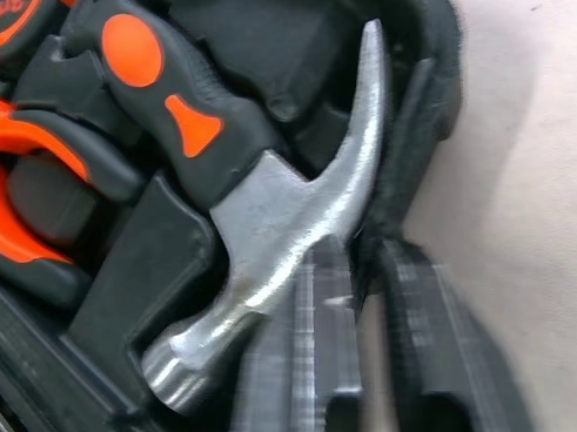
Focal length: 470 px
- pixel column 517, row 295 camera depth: 10.1 cm.
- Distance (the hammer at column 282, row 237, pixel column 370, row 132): 2.9 cm.
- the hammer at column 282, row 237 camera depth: 10.0 cm.
